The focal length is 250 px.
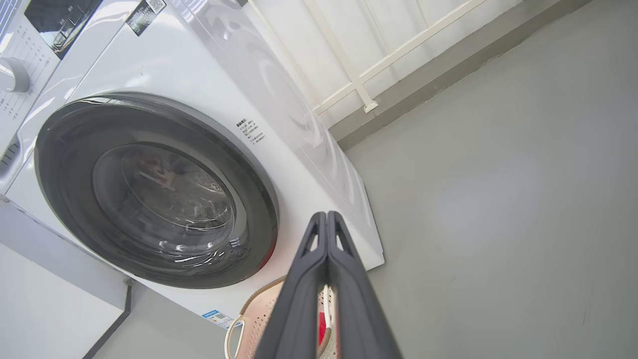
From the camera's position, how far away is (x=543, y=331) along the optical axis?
0.391 meters

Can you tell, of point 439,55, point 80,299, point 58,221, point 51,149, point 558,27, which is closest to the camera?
point 51,149

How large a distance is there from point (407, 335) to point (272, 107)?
0.558 meters

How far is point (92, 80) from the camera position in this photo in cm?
39.2

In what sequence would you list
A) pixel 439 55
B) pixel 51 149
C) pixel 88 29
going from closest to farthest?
pixel 88 29 < pixel 51 149 < pixel 439 55

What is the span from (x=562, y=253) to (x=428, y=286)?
262mm

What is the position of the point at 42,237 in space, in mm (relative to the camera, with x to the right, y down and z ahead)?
(-1708, 237, 1445)

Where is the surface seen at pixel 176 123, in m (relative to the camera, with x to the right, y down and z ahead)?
(-0.227, -0.122, 0.390)

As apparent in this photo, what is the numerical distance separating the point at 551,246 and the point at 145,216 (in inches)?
36.53

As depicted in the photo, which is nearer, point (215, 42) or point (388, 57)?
point (215, 42)

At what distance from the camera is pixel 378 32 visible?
120.8 centimetres

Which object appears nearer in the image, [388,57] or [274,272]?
[274,272]

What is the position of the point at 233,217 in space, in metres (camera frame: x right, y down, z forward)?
(-0.195, 0.041, 0.563)

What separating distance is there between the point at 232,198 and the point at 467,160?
71.4 centimetres

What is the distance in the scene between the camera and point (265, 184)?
0.463 metres

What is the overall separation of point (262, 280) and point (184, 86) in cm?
50.9

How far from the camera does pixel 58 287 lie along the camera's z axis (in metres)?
1.427

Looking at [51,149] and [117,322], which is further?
[117,322]

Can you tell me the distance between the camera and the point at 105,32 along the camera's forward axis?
0.353 m

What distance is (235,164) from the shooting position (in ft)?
1.416

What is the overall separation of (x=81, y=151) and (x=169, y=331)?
1.049 meters

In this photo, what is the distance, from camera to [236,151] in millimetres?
422

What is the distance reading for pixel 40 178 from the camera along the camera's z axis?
1.515 feet
